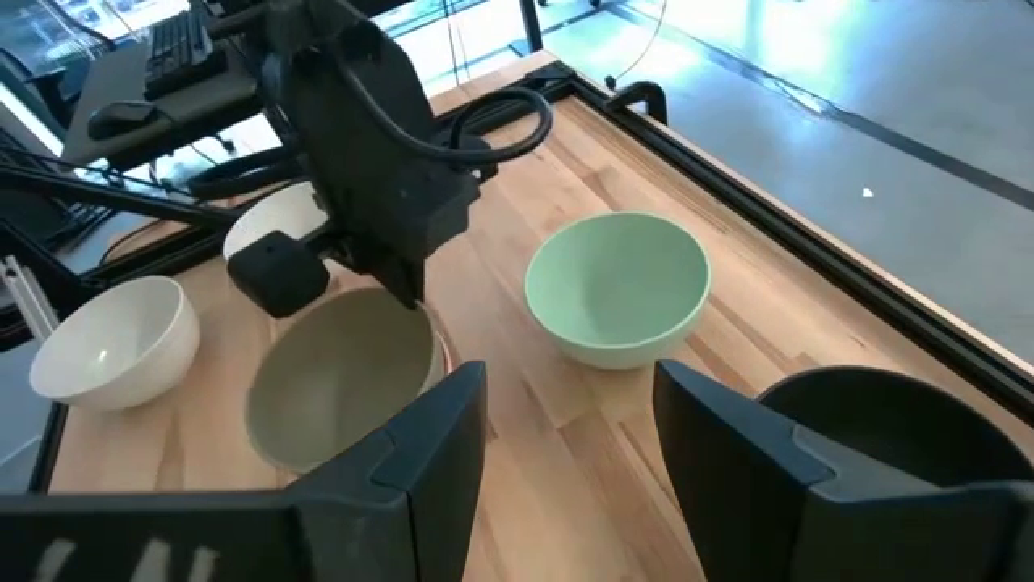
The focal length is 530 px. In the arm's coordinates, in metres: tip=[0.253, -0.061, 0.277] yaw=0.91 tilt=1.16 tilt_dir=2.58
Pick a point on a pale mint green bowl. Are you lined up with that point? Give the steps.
Pale mint green bowl: pixel (617, 288)
Going straight down, the gripper lands: below the picture
Offset right in the picture ≈ 0.015 m
Offset up in the picture ≈ 0.294 m
Picture right, in the arm's axes = (cos(yaw), sin(yaw)) = (cos(0.91), sin(0.91)) = (0.614, 0.790)
Picture up, in the arm's axes = (-sin(yaw), cos(yaw)) = (-0.790, 0.614)
Move = offset right × picture right + offset up × picture up = 0.015 × (0.614, 0.790) + 0.294 × (-0.790, 0.614) = (-0.223, 0.192) m
Goal = tip + move = (0.253, -0.061) + (-0.223, 0.192) = (0.030, 0.131) m
Length of the move = √((-0.223)² + 0.192²) = 0.294 m
Lined up (within 0.02 m)? 0.294 ≥ 0.02, so no
